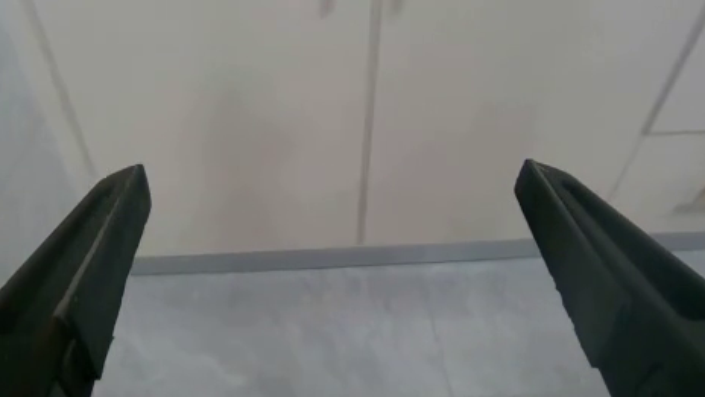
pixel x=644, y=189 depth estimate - 83.0 centimeters
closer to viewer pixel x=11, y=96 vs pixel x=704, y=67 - pixel x=11, y=96
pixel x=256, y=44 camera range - 57.3 centimeters
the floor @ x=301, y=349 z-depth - 79.3 centimeters
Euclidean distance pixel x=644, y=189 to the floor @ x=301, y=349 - 60.5 centimeters
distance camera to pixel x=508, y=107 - 68.6 centimeters
